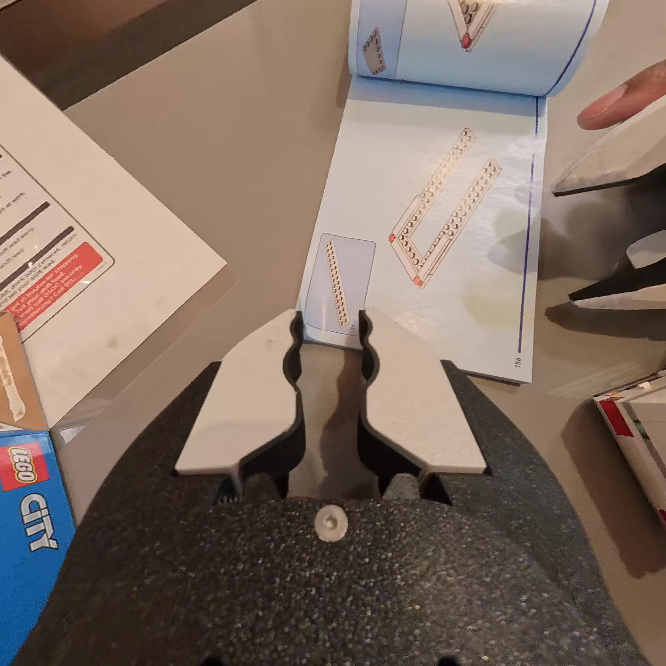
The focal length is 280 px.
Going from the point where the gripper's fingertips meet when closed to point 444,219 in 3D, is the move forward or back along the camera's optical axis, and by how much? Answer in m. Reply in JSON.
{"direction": "forward", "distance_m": 0.021}

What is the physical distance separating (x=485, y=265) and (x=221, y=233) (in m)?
0.158

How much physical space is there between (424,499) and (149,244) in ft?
0.647

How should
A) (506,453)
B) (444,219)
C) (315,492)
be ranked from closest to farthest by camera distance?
(506,453), (315,492), (444,219)

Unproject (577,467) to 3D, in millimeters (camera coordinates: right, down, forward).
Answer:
(120, 66, 137)

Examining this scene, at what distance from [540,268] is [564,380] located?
6.3 centimetres

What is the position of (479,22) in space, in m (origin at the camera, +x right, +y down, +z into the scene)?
(0.077, -0.163, 0.146)

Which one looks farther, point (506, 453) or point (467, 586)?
point (506, 453)

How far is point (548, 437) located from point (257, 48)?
0.315 metres

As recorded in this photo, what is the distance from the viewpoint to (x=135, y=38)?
0.697ft

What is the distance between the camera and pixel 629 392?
0.131 m

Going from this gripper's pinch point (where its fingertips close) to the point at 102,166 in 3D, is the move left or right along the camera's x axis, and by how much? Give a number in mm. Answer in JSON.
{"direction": "left", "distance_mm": 155}

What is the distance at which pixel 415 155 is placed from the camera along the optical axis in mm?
175

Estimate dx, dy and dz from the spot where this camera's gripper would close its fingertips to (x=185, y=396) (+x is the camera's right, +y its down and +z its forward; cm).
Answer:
(-4.2, 2.8, -6.4)

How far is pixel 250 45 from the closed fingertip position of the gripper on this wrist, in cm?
22.0

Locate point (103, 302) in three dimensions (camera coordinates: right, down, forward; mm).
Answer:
(-136, -18, 166)

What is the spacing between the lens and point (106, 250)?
0.174 meters

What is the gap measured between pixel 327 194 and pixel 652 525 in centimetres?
23.6

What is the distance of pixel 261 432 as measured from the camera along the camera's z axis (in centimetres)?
7.0

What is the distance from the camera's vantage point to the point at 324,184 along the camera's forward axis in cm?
17.8

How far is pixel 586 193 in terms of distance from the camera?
0.553 ft

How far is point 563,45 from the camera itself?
0.147 m

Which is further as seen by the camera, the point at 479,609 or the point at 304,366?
the point at 304,366

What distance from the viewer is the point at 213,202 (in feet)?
0.586

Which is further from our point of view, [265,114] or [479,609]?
[265,114]

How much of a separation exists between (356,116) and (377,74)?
26 millimetres

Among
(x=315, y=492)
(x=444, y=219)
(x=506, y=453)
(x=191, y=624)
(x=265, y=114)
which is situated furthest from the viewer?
(x=265, y=114)
